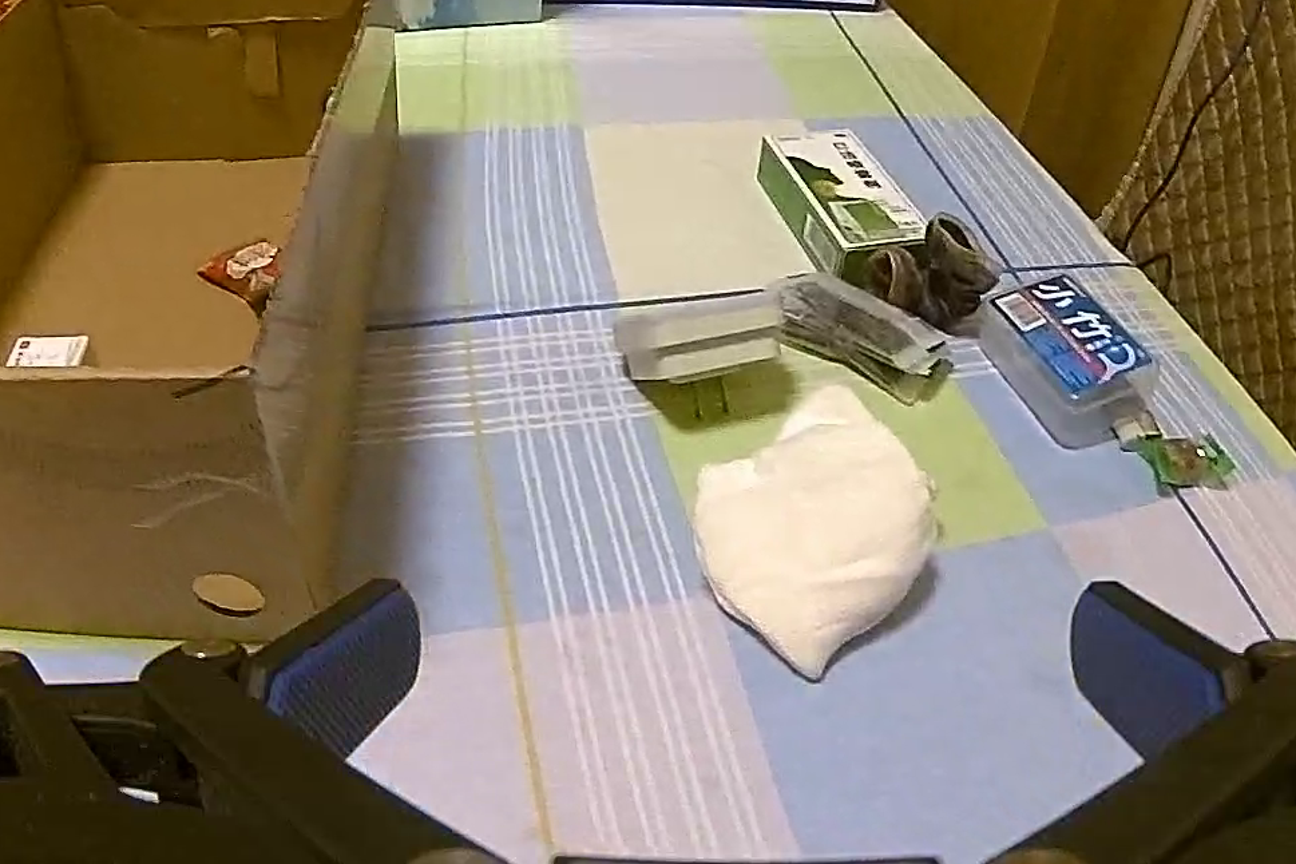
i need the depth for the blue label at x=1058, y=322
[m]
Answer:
0.464
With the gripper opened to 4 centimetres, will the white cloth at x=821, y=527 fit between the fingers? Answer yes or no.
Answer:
no
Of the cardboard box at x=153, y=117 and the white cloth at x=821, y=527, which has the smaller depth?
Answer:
white cloth
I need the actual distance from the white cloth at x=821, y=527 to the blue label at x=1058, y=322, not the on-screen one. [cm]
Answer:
18.2
